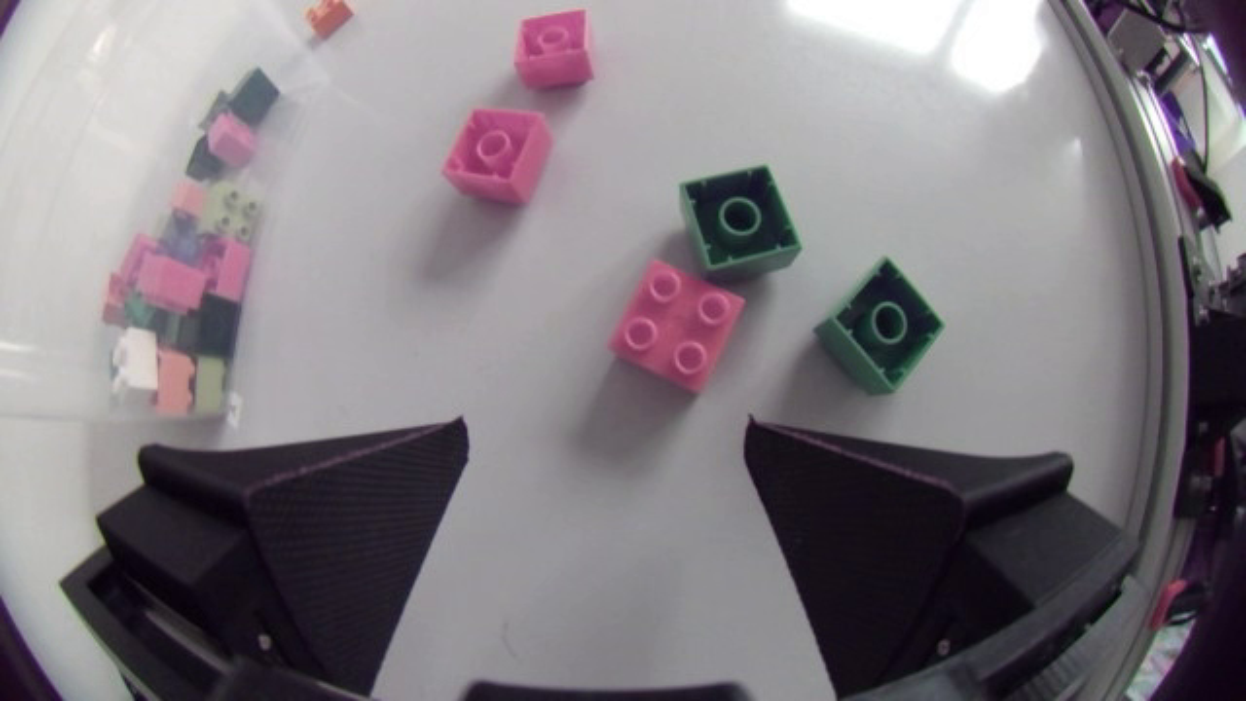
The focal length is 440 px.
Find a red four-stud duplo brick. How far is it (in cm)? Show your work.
Pixel: (680, 326)
Opposite edges: (629, 304), (723, 348)
Span in pixels = √((723 − 629)² + (348 − 304)²) = 104 px
True span ≈ 3.1 cm
Depth = focal length × true span ÷ span in pixels = 440 × 3.1 ÷ 104 = 13.1 cm
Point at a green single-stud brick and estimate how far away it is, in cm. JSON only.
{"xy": [740, 217], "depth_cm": 13.8}
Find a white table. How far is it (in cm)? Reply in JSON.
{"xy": [585, 565], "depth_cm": 13.6}
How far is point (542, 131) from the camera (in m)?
0.157
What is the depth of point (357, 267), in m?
0.178
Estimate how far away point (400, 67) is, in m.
0.207
